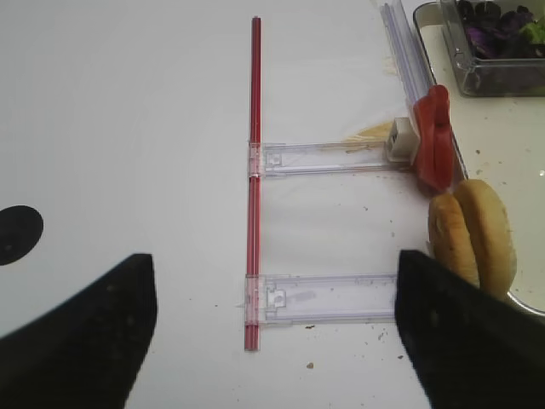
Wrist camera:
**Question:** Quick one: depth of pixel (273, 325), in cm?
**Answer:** 32.1

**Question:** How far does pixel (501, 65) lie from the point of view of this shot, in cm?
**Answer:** 39.9

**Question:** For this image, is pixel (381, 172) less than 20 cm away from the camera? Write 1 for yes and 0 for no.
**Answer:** 0

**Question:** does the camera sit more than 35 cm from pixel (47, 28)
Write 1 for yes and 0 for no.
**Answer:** 1

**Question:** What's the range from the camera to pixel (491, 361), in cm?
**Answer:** 7.3

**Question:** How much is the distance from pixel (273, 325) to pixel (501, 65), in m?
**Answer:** 0.319

